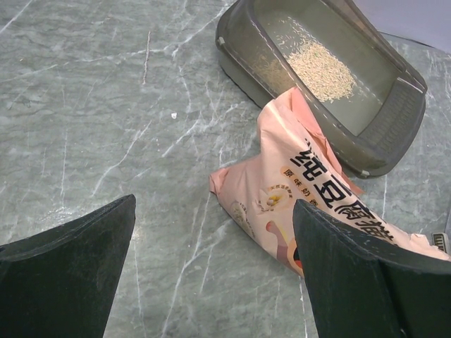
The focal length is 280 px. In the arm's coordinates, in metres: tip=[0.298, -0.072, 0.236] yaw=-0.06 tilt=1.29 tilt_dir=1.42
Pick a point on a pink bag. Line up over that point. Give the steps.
Pink bag: pixel (297, 165)
Going straight down, the gripper lands at: (165, 249)
Gap right in the image ≈ 0.090 m
Gap up in the image ≈ 0.057 m
Image right, in the arm's axes = (cos(yaw), sin(yaw)) = (cos(-0.06), sin(-0.06)) = (0.998, -0.060)
Image up, in the arm's axes = (-sin(yaw), cos(yaw)) = (0.060, 0.998)
Move = gap right × image right + gap up × image up = 0.090 × (0.998, -0.060) + 0.057 × (0.060, 0.998) = (0.093, 0.051) m
Goal = tip + move = (0.298, -0.072) + (0.093, 0.051) = (0.391, -0.021) m
Length of the move = √(0.093² + 0.051²) = 0.106 m
Lined up already (within 0.02 m)? 0.106 ≥ 0.02, so no
